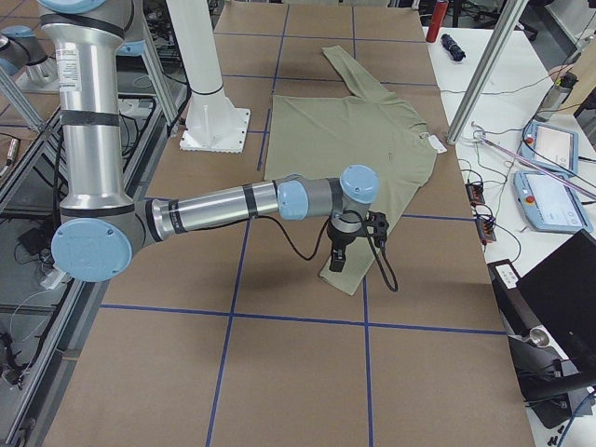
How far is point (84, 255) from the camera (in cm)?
56.7
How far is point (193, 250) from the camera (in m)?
1.145
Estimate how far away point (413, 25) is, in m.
2.024
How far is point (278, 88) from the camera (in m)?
1.658
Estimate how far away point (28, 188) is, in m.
2.208
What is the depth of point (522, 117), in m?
1.700
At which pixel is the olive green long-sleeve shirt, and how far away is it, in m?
(374, 127), 1.500 m
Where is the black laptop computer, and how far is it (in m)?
(556, 292), 0.881 m
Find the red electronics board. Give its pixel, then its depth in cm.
(474, 191), 137.6 cm
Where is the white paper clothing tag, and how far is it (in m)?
(435, 142), 1.440 m
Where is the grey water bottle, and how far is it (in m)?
(563, 85), 1.556 m
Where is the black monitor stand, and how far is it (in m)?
(547, 385), 0.907 m
